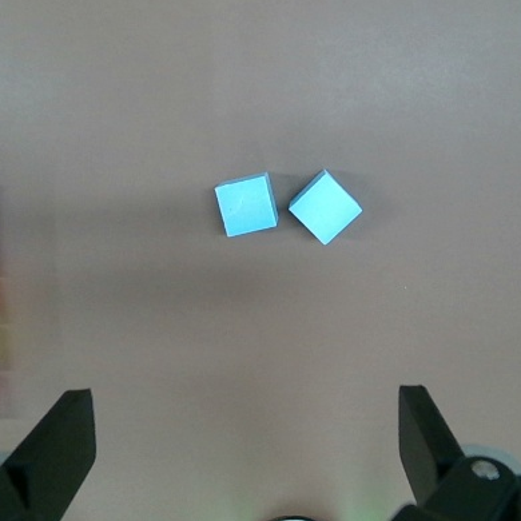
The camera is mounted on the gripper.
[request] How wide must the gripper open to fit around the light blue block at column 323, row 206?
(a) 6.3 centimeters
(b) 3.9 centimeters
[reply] a
